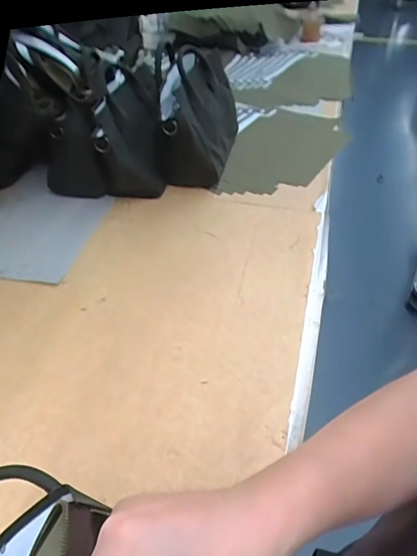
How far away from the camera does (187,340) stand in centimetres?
65.8

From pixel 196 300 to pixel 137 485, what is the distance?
29.0 centimetres

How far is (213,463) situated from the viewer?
53.5 centimetres

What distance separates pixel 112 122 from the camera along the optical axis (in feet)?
2.690

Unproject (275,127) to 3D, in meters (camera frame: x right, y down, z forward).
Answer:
(0.181, -0.408, 1.191)

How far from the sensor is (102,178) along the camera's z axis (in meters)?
0.837

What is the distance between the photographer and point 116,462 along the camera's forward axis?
55.1cm

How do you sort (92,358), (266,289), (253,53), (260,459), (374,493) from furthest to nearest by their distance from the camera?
(253,53), (266,289), (92,358), (260,459), (374,493)

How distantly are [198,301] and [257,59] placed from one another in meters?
0.954

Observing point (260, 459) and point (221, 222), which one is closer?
point (260, 459)

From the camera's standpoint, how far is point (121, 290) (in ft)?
2.374

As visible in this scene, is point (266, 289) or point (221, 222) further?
point (221, 222)

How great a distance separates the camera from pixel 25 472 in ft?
1.125

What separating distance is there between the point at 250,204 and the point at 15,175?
50.4cm

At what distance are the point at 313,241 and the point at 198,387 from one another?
35.8 centimetres

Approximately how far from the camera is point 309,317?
0.676m

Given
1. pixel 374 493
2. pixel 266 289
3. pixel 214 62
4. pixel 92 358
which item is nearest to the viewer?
pixel 374 493

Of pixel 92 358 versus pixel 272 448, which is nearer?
pixel 272 448

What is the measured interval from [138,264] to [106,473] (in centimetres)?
34.1

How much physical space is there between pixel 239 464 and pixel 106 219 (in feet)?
1.671

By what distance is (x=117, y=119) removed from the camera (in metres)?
0.827

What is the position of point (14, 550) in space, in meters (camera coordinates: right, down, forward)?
(-0.143, 0.201, 0.324)
